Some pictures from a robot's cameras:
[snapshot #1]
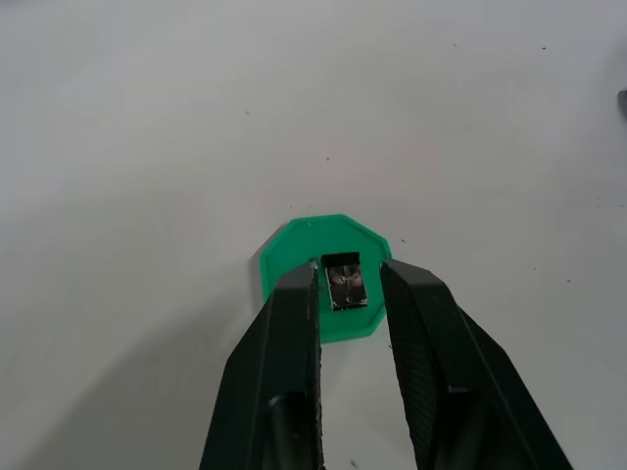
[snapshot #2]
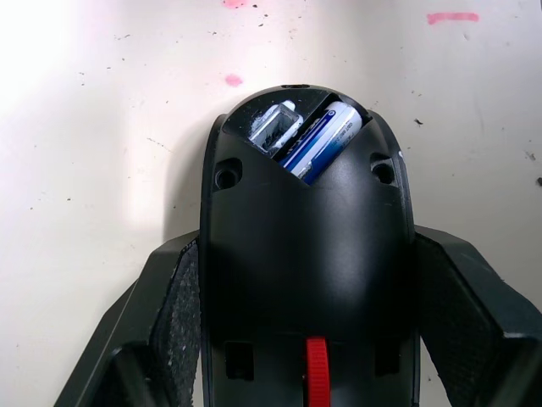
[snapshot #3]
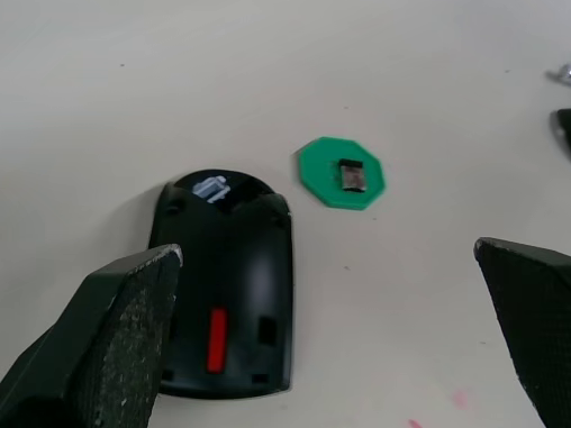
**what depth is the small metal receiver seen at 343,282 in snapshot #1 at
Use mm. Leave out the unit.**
129

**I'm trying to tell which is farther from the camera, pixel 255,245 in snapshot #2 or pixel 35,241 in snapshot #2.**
pixel 35,241 in snapshot #2

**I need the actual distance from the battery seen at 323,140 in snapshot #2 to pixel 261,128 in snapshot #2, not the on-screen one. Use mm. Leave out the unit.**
18

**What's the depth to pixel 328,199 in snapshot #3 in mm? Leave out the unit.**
223

